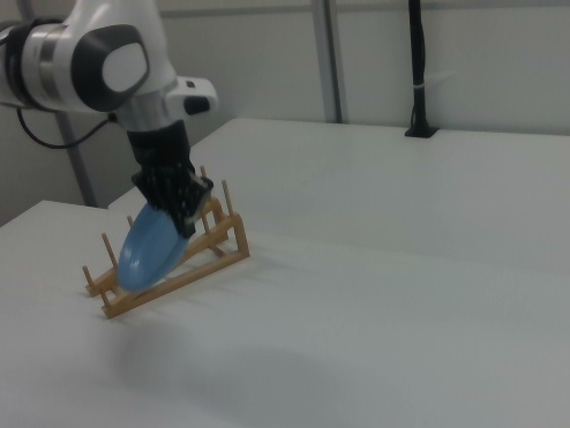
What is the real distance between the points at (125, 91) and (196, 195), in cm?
19.2
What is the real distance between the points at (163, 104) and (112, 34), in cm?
11.9
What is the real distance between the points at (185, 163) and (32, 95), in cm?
21.1
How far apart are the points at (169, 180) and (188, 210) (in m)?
0.05
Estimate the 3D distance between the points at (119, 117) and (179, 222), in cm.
17.7
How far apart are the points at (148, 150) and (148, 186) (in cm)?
9.8
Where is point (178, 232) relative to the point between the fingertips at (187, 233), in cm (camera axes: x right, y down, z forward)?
-1.2, -0.1, -0.9
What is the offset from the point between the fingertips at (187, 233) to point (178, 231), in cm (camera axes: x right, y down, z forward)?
-1.1, -0.3, -1.1
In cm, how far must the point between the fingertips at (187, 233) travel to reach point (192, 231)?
1.9
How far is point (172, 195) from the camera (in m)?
0.96
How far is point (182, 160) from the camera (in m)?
0.93
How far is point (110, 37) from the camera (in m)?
0.77
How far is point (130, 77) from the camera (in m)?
0.79
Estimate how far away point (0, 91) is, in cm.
79.3
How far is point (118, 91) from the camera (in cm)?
78.2
